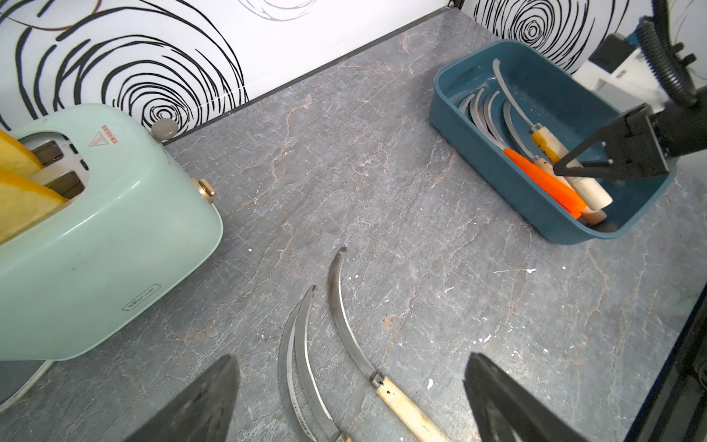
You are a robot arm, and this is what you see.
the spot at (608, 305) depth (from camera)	36.2 cm.
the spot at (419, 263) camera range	36.6 cm.
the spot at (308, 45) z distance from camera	50.1 cm.
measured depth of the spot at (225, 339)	30.9 cm.
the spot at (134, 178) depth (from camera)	21.1 cm.
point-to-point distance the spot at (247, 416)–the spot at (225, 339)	8.4 cm.
